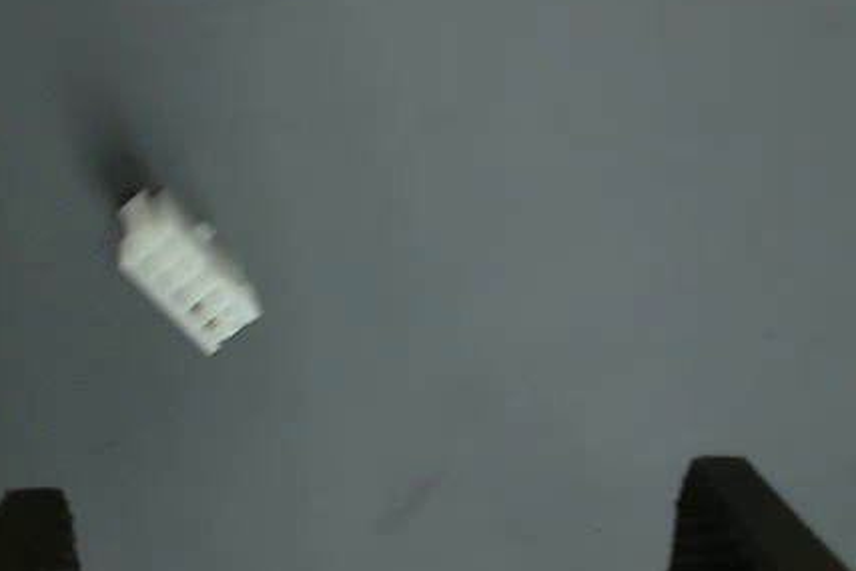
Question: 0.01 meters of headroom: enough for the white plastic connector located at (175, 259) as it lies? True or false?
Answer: False.

